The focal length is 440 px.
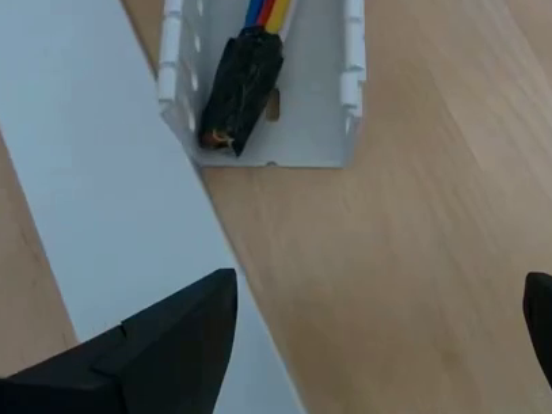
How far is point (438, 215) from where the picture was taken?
0.164 m

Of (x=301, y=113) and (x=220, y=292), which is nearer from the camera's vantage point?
(x=220, y=292)

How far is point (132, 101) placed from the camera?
0.180 metres

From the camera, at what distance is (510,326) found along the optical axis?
15.1 cm

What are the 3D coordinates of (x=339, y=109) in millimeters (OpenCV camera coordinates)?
(26, -39, 175)

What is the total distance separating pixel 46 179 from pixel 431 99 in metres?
0.152

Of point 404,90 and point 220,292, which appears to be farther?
point 404,90

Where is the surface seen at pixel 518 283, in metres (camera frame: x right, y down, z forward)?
(0.092, 0.029, 0.155)

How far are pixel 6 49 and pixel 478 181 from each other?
0.635ft

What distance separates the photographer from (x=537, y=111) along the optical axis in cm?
17.6

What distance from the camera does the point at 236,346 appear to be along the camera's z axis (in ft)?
0.502

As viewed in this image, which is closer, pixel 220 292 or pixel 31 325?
pixel 220 292

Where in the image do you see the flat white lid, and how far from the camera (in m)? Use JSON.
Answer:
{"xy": [76, 190], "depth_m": 0.170}

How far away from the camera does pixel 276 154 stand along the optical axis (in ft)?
0.562

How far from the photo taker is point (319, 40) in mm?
184

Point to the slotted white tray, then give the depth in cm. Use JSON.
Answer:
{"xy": [316, 107], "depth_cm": 17.6}

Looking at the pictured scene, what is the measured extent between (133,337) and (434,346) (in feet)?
0.374

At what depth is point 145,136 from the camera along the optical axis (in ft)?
0.576

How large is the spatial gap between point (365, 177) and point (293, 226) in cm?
3.4
